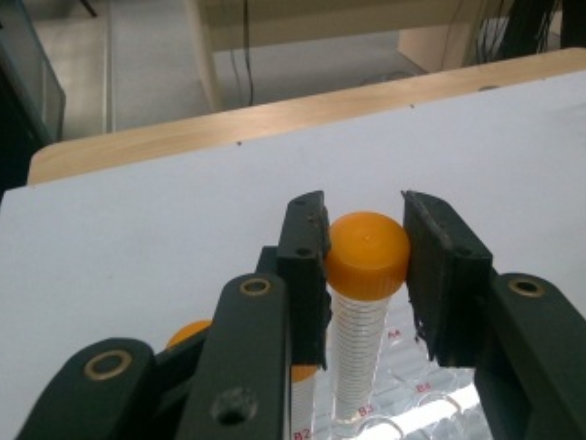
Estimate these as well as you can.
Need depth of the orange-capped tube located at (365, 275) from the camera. 9 centimeters
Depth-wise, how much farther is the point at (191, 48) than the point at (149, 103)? 48 centimeters
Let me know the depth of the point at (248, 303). 7 centimeters
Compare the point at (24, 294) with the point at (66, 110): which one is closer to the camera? The point at (24, 294)
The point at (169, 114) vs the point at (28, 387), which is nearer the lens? The point at (28, 387)
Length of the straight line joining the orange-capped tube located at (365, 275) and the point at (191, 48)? 258 centimeters
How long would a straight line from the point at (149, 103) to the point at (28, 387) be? 187 centimeters
